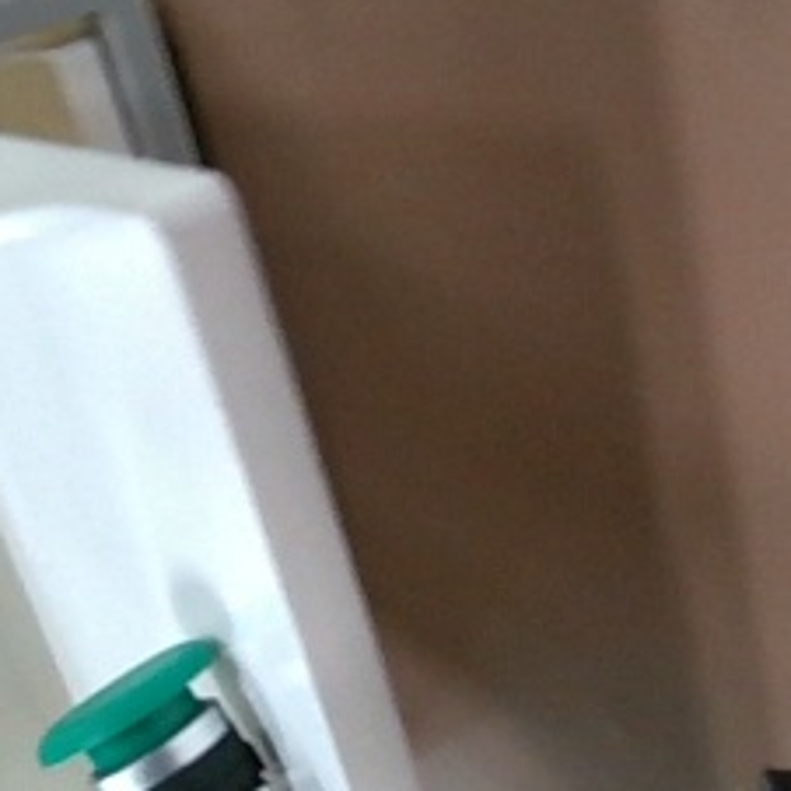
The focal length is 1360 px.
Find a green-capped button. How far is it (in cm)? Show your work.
Location: (131, 715)
Opposite edges: (56, 766), (219, 657)
Apparent size = sqrt((219 - 56)**2 + (766 - 657)**2) = 196 px
True size ~ 3.6 cm
Distance = focal length * true size / apparent size = 1360 * 3.6 / 196 = 25.0 cm
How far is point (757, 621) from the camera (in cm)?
25.7
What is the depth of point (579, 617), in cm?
31.5
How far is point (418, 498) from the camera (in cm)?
36.1
